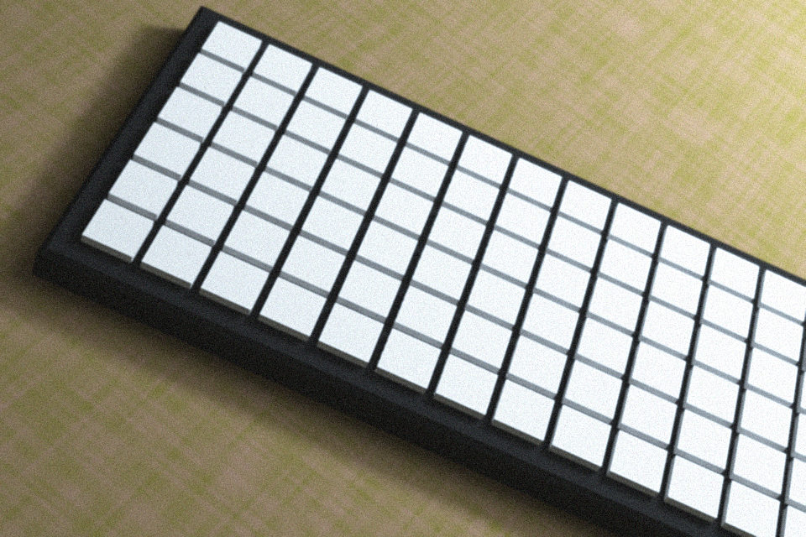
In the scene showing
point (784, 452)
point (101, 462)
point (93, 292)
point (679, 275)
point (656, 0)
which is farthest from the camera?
point (656, 0)

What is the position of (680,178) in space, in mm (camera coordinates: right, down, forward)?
(105, -34, 563)

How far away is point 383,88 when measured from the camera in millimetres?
521

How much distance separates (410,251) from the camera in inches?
18.60

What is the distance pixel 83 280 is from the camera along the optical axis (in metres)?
0.435

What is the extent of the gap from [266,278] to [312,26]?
13.9 centimetres

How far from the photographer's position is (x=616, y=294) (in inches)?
19.25

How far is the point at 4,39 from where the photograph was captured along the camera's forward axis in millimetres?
499

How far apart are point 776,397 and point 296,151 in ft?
0.576

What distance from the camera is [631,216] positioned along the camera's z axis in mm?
515

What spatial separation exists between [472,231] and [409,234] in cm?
2.2

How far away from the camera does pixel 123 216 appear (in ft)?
1.459

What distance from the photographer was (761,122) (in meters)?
0.600

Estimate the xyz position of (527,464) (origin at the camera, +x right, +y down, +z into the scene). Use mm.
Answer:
(37, 58, 438)

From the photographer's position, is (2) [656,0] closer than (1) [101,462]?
No

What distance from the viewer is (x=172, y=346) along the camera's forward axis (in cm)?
44.2

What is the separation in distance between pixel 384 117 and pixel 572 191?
0.070 metres

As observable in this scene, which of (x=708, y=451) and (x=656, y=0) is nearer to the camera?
(x=708, y=451)

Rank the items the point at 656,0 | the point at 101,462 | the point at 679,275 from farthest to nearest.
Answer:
the point at 656,0 > the point at 679,275 > the point at 101,462

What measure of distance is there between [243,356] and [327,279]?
0.120ft

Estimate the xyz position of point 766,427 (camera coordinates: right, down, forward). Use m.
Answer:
(0.116, 0.051, 0.473)

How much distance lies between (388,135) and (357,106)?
0.055 feet

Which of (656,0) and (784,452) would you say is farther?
(656,0)
